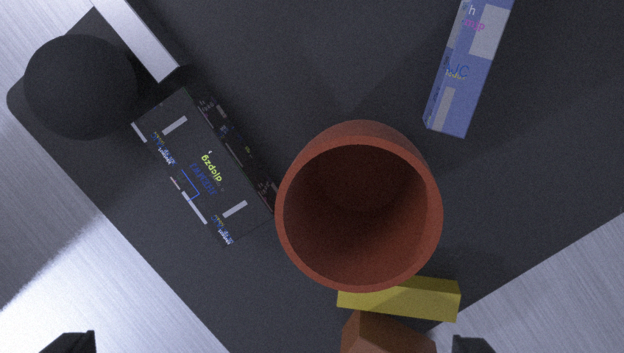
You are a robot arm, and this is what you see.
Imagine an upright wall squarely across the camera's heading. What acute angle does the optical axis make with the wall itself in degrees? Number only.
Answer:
18
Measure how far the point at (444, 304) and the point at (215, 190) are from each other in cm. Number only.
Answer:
16
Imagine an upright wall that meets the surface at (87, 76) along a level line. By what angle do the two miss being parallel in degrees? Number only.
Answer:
53
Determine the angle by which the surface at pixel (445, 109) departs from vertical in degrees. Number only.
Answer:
90
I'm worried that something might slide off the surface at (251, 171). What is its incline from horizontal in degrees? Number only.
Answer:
90
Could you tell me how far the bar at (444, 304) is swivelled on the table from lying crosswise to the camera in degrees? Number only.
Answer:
5
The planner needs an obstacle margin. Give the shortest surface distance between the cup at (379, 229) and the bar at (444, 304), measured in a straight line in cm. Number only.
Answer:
4
